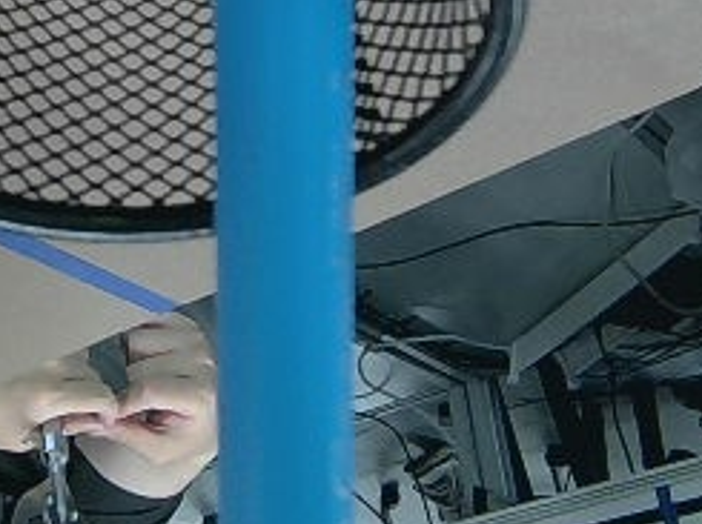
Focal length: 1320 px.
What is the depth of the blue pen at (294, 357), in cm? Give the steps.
Actual span ≈ 1.2 cm
Edges: (219, 358), (353, 357)
Span in the image = sqrt((353 - 219)^2 + (358 - 357)^2) = 134 px
Distance from the camera = focal length * actual span / span in the image = 1320 * 1.2 / 134 = 11.8 cm
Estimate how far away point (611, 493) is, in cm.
91.5
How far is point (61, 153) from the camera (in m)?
0.197
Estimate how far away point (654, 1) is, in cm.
30.9
